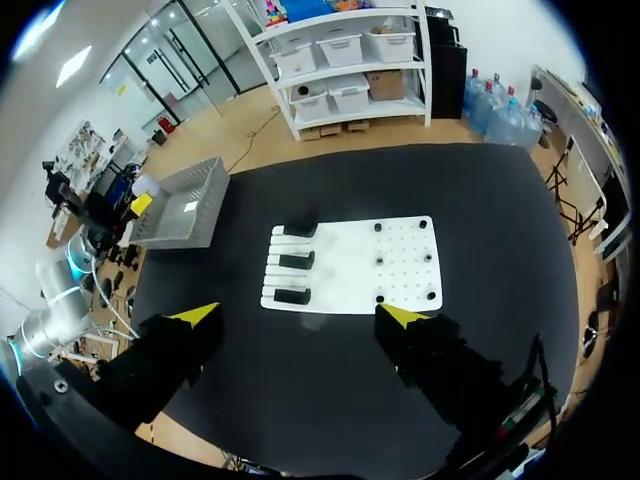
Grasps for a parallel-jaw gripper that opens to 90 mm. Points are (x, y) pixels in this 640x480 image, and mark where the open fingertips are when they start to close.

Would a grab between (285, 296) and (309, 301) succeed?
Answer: No

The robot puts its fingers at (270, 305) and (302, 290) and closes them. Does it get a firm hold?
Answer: No

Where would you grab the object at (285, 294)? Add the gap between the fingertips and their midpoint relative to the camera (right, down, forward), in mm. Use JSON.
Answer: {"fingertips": [[296, 311], [298, 286]], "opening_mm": 42, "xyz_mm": [-16, 106, 333]}

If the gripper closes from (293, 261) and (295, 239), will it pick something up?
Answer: No

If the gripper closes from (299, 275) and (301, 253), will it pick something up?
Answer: Yes

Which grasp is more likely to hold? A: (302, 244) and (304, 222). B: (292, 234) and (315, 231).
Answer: A

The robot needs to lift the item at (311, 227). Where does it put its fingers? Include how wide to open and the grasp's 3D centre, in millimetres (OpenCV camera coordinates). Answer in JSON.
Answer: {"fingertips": [[302, 251], [309, 216]], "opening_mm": 68, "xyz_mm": [-1, 0, 375]}

